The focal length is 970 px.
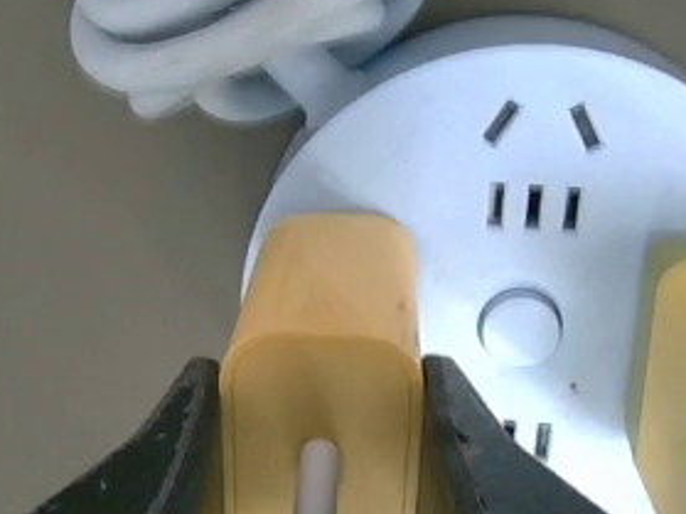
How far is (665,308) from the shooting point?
154mm

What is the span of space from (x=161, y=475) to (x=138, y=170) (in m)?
0.105

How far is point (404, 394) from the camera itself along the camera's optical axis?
0.125 m

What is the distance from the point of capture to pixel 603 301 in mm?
165

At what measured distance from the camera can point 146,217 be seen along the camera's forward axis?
0.195 m

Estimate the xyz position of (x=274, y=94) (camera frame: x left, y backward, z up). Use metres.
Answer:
(0.012, -0.171, 0.029)

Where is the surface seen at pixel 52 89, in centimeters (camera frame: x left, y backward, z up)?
(5.6, -18.7, 3.2)

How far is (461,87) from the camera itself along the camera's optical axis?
0.154 m

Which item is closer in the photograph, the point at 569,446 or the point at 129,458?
the point at 129,458

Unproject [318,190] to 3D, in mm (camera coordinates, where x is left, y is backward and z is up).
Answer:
(4, -162, 11)

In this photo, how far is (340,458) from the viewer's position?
0.419ft

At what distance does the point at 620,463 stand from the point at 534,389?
0.023m

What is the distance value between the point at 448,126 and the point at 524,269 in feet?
0.092

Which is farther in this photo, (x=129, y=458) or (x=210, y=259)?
(x=210, y=259)

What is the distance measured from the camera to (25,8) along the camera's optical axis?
18.2 cm

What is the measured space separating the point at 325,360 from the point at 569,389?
0.210ft

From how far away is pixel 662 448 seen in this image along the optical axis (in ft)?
0.499

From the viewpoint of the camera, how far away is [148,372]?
20.7cm

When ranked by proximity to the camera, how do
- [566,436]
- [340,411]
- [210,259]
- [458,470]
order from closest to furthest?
[458,470] < [340,411] < [566,436] < [210,259]

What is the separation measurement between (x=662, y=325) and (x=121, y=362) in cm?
11.2

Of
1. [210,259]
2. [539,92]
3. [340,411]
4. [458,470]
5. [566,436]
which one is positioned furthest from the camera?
[210,259]
